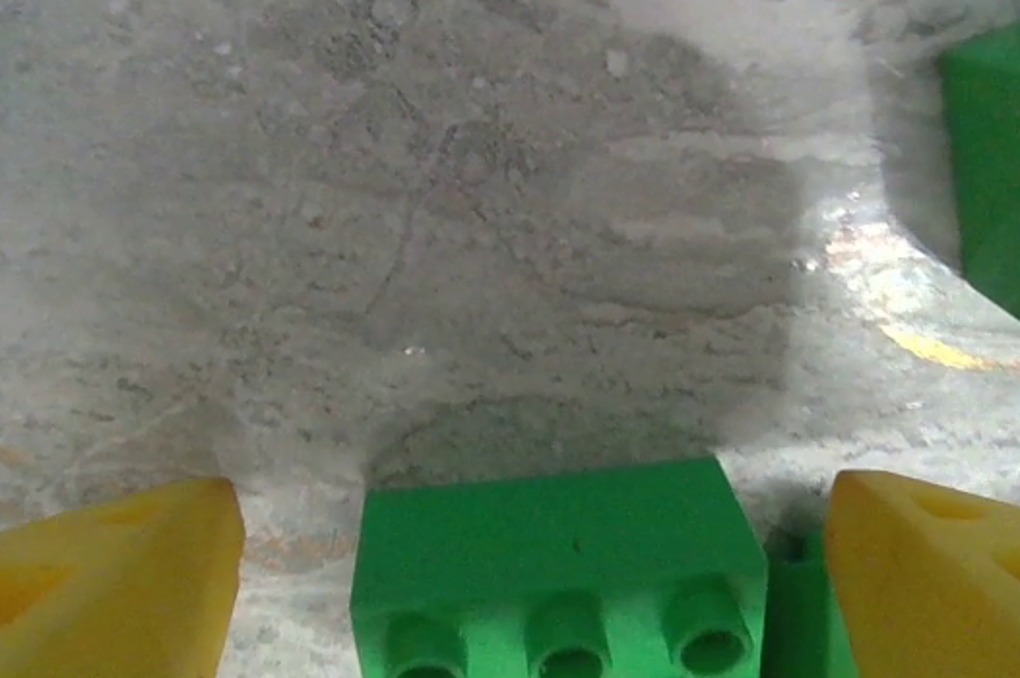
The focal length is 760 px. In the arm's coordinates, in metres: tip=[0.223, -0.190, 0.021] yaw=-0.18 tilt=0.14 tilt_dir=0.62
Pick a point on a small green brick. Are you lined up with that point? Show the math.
Small green brick: at (607, 580)
Spot straight below the gripper: (530, 517)
Offset right in the picture ≈ 0.008 m
Offset up in the picture ≈ -0.003 m
Picture right, in the arm's axes = (cos(yaw), sin(yaw)) = (cos(-0.18), sin(-0.18)) = (0.984, -0.179)
Picture up, in the arm's axes = (-sin(yaw), cos(yaw)) = (0.179, 0.984)
Move = offset right * picture right + offset up * picture up = 0.008 * (0.984, -0.179) + (-0.003) * (0.179, 0.984) = (0.007, -0.004) m
Target = tip + move = (0.223, -0.190) + (0.007, -0.004) = (0.230, -0.194) m
Length of the move = sqrt(0.007^2 + (-0.004)^2) = 0.008 m
Lined up (within 0.02 m)? 0.008 < 0.02, so yes
